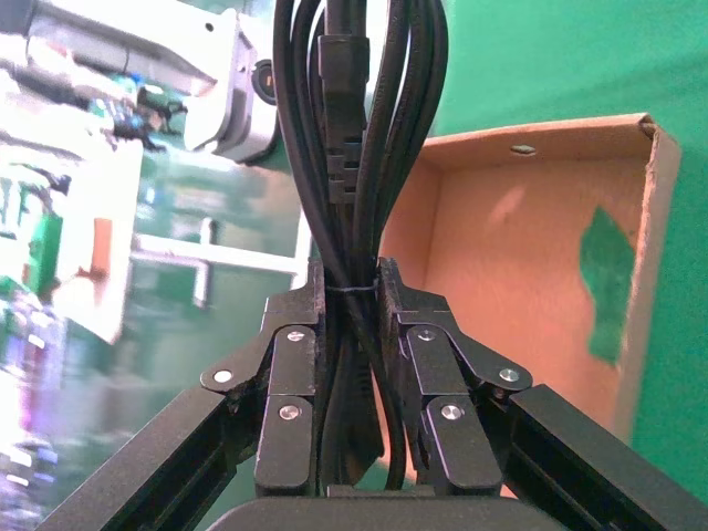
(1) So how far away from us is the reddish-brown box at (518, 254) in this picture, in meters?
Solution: 0.313 meters
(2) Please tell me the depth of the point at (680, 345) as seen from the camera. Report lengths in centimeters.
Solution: 24.7 centimeters
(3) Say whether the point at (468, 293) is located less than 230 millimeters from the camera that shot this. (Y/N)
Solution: N
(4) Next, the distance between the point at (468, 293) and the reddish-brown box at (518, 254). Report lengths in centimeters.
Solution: 4.4 centimeters
